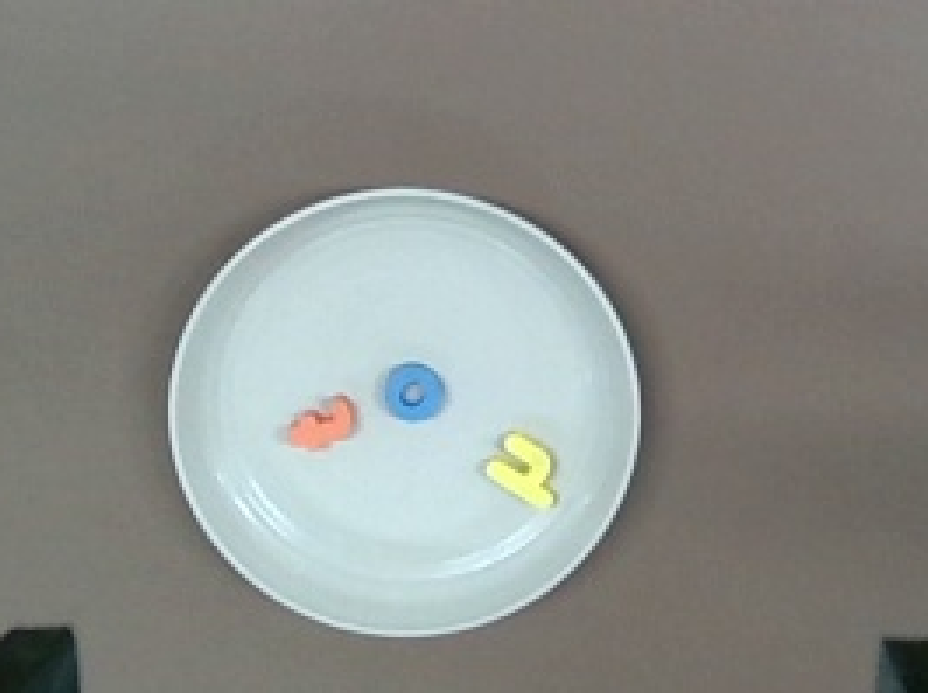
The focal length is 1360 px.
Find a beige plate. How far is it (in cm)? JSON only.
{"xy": [404, 575], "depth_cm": 60.0}
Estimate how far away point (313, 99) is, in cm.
57.4
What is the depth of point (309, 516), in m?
0.597
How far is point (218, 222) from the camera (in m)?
0.582
